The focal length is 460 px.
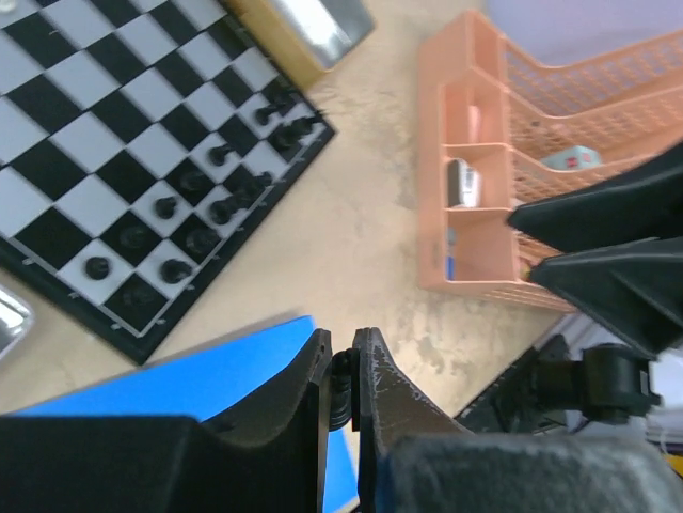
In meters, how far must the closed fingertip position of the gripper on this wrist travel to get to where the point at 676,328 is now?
0.169

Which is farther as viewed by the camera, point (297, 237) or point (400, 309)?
point (400, 309)

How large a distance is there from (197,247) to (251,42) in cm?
20.2

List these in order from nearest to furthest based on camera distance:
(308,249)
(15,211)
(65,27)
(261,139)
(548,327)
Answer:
(15,211) < (65,27) < (261,139) < (308,249) < (548,327)

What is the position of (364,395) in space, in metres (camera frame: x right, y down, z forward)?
(0.005, 0.027, 0.089)

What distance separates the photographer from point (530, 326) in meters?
0.633

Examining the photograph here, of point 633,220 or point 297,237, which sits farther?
point 297,237

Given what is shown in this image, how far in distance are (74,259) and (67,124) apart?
9.1cm

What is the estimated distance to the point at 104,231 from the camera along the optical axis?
319 mm

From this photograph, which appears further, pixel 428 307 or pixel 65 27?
pixel 428 307

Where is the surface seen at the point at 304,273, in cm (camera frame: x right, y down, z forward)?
(-3.3, 1.5, 42.6)

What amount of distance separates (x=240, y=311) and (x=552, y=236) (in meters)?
0.248

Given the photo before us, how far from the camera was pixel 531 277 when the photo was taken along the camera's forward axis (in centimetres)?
20.4

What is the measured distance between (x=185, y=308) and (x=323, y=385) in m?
0.269

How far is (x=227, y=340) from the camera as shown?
370 millimetres

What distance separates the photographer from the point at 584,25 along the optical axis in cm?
68.3

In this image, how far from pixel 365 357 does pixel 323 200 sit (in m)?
0.356

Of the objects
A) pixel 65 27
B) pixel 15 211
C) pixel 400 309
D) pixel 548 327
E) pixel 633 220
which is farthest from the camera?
pixel 548 327

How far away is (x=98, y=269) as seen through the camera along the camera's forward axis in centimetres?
30.8

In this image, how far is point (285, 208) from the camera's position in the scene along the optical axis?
1.401ft

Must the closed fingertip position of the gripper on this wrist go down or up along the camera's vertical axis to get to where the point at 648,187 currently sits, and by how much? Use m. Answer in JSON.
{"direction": "up", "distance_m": 0.062}

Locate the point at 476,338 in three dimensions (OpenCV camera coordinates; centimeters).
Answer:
(16.7, 10.1, 55.6)

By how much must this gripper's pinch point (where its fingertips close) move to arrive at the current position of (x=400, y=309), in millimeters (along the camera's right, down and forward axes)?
(61, 30, 341)

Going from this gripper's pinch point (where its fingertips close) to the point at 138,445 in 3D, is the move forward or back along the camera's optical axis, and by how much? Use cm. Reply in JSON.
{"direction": "back", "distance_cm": 11.5}

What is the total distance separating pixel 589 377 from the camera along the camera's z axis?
51.1cm

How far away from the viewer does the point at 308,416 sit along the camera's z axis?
7.8 centimetres

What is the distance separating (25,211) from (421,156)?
15.65 inches
